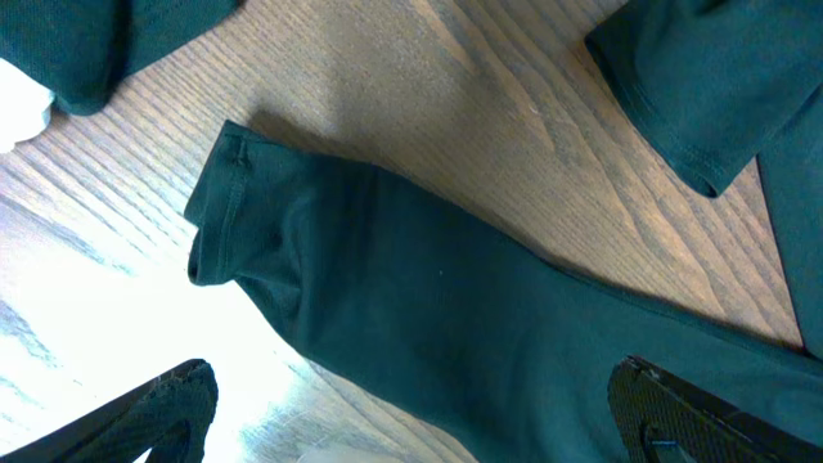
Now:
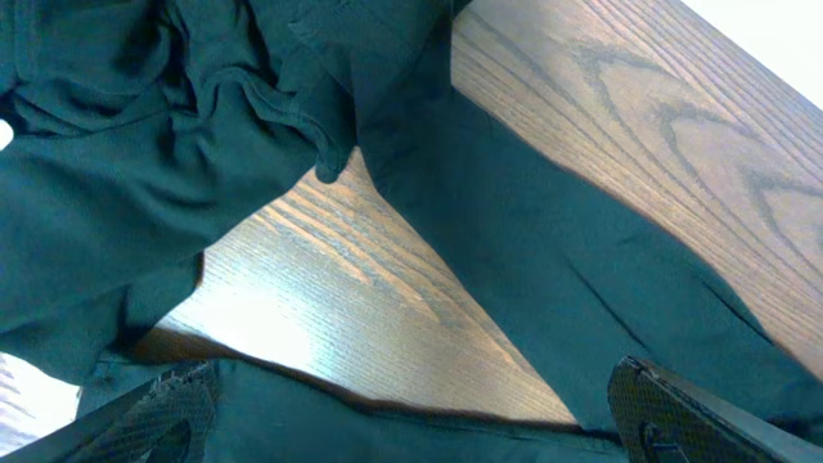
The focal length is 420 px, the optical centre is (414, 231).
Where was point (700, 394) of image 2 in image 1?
on the gripper
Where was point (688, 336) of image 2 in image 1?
out of view
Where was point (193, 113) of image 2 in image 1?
out of view
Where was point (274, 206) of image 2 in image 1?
out of view
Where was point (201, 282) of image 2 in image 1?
[242, 10]
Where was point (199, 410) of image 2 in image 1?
on the gripper
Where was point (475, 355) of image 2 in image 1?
[588, 208]
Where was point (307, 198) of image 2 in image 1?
out of view
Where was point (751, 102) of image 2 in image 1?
out of view
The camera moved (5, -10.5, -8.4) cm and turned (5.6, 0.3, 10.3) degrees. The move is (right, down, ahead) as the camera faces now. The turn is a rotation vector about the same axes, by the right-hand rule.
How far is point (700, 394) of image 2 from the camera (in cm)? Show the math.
Match in image 1: it moves with the camera, so can't triangulate
Depth ≈ 7.2 cm
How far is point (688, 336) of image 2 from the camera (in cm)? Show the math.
Match in image 1: out of view, so can't triangulate
Depth ≈ 36.1 cm
